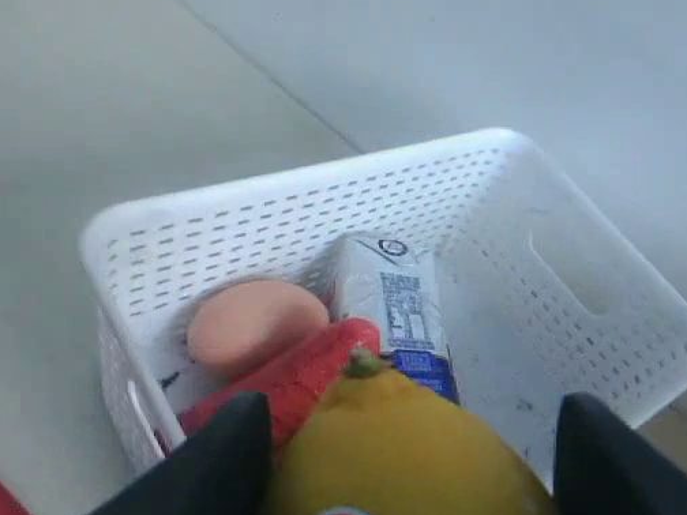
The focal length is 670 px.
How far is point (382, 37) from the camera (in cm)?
36.9
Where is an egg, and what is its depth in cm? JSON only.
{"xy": [259, 318], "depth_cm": 25.9}
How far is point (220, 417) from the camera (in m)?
0.10
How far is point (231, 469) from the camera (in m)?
0.09
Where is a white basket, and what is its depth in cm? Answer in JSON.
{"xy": [517, 239], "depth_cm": 34.0}
